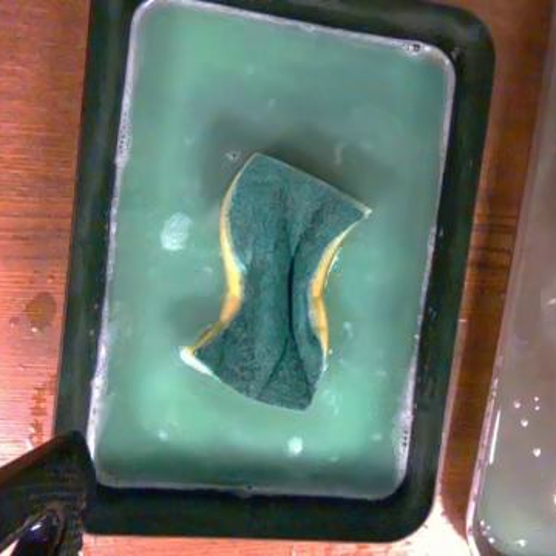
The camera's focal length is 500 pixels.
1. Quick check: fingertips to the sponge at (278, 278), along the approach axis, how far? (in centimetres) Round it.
Something like 16 centimetres.
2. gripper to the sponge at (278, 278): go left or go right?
Hmm, left.
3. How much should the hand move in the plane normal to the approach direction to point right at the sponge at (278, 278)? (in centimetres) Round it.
It's 3 centimetres left and 4 centimetres down.
